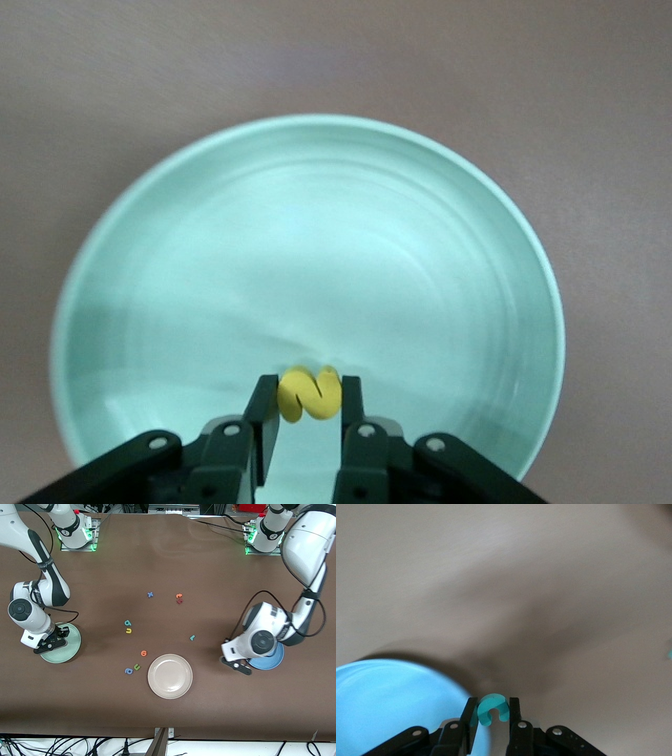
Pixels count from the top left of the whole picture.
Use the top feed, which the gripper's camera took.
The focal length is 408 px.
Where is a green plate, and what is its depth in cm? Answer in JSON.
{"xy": [137, 273], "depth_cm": 15.7}
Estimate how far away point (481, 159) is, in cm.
17.8
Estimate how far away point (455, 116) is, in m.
0.173
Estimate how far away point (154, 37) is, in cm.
15.6
